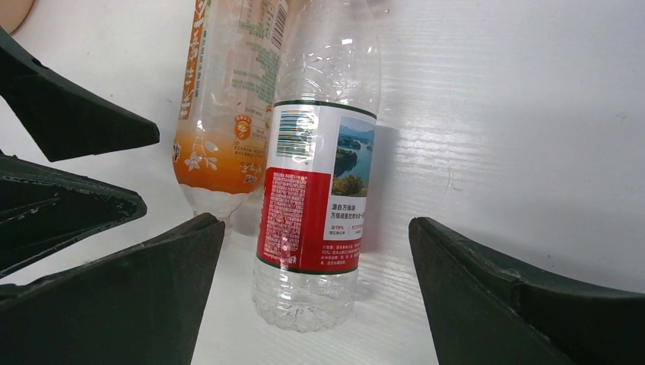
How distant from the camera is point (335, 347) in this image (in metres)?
0.230

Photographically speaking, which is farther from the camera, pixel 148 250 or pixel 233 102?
pixel 233 102

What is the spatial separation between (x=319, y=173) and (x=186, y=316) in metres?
0.092

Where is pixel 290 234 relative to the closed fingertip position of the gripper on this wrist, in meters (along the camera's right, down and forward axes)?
(-0.013, 0.010, 0.026)

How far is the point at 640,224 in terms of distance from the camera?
0.162m

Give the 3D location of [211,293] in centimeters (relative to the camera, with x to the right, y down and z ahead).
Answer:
(-9.2, 9.6, 27.9)

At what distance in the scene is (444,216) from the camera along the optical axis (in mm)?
202

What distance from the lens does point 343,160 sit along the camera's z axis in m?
0.175

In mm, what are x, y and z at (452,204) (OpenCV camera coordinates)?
(81, 15, 200)

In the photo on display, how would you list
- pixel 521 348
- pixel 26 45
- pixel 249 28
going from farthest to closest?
pixel 26 45 → pixel 249 28 → pixel 521 348

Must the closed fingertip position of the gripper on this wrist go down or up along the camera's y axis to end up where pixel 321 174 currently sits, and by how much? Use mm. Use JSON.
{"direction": "up", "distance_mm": 22}

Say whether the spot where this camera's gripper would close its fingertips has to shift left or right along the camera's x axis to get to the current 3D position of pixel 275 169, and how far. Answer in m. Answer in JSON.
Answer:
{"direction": "left", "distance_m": 0.022}

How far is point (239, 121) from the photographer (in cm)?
21.3

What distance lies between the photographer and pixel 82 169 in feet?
1.195

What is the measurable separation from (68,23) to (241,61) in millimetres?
321

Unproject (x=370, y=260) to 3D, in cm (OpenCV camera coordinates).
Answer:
(3.4, 5.3, 22.1)

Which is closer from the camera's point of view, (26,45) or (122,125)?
(122,125)

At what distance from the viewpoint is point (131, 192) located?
171 mm

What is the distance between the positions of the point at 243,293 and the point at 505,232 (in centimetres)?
19.6

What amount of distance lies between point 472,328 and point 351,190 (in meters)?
0.098

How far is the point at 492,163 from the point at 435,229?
9.5cm

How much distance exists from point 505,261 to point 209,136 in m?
0.177

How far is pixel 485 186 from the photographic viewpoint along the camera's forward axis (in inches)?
7.57

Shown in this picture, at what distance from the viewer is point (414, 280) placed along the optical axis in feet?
0.682

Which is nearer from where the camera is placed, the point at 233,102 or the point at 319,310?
the point at 319,310

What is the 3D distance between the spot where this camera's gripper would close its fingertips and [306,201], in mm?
26

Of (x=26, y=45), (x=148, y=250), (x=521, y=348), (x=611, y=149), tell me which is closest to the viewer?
(x=521, y=348)
